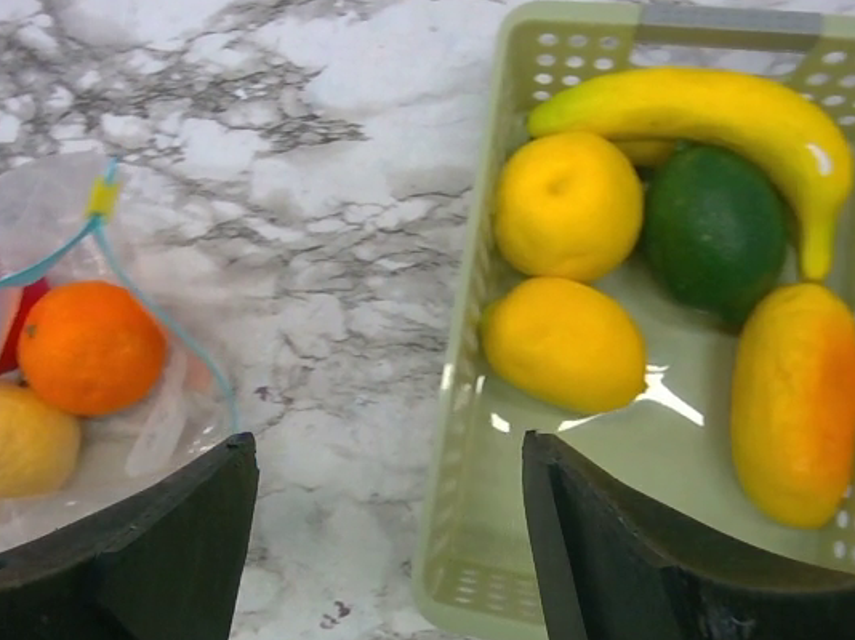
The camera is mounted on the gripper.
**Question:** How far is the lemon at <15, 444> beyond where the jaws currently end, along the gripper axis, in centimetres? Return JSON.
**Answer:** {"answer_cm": 10.2}

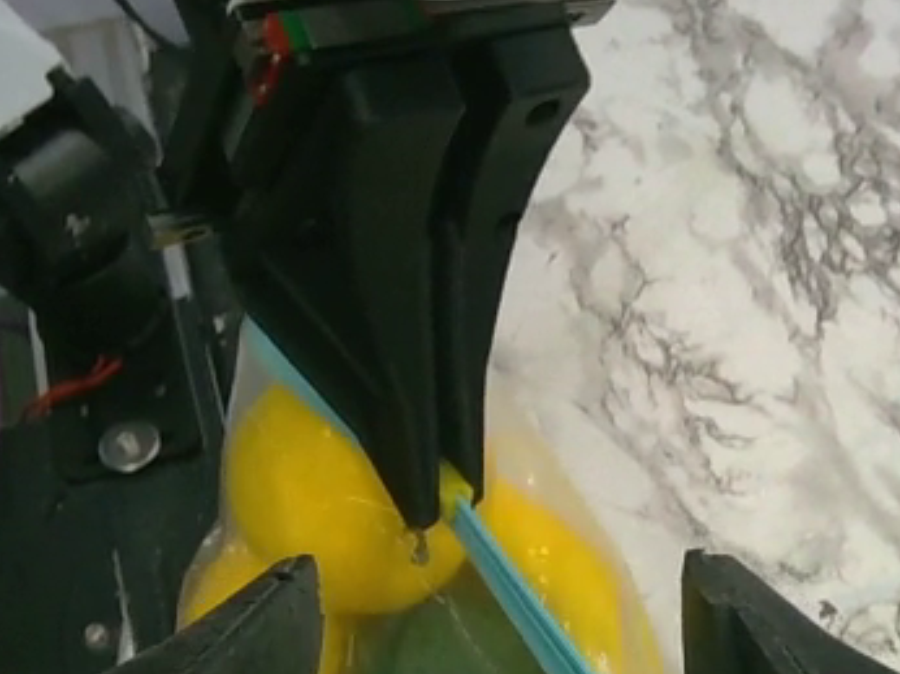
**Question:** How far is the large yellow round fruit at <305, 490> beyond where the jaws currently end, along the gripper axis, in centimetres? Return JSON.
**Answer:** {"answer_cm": 8.9}

